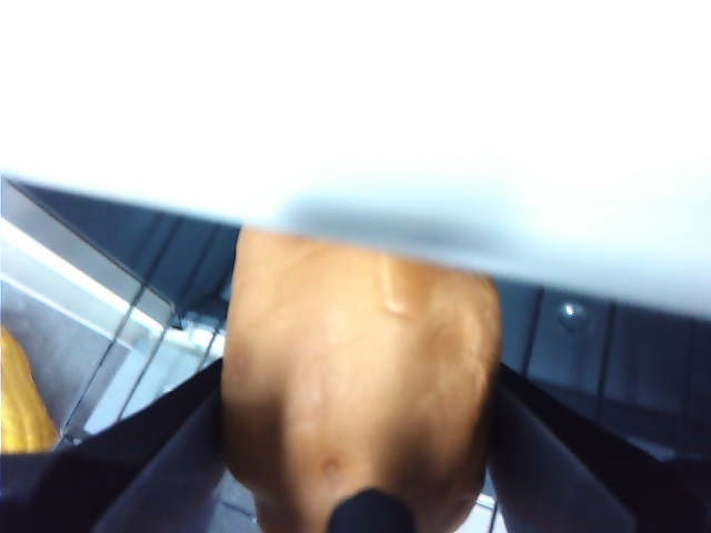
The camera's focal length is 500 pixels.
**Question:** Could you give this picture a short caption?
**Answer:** Gripper around a lumpy object, close up

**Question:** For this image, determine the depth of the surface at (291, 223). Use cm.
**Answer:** 6.6 centimetres.

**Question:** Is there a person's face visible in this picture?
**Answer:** No, there is no face in view.

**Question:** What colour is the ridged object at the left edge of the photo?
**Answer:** It is yellow.

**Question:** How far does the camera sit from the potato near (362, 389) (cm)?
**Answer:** 8.2 centimetres.

